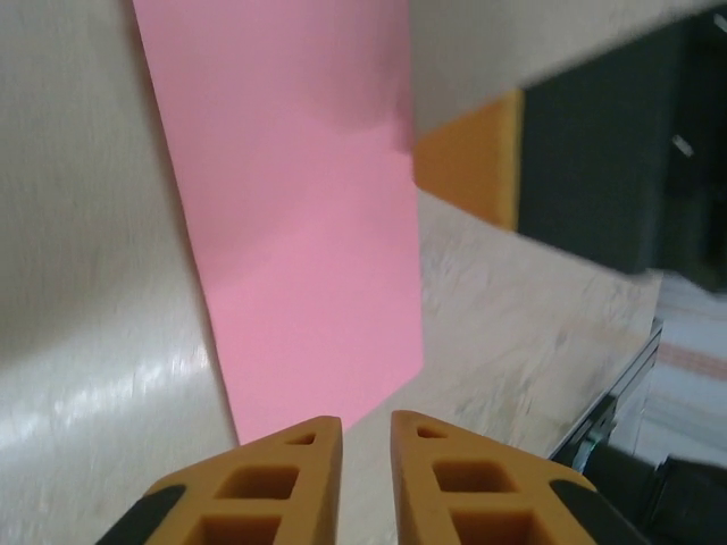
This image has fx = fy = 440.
The distance from the camera to the spot at (576,229) is 11.0 cm.
Comparing the sheet at (307,227) with the spot at (145,23), the nearer to the camera is the spot at (145,23).
A straight line from the sheet at (307,227) to the spot at (320,174) would be 1.8 cm long.
The spot at (451,285) has a depth from the camera of 21.8 cm.
The camera's distance to the spot at (156,175) comes out to 11.1 cm.
By my estimate, the spot at (320,174) is 14.7 cm from the camera.
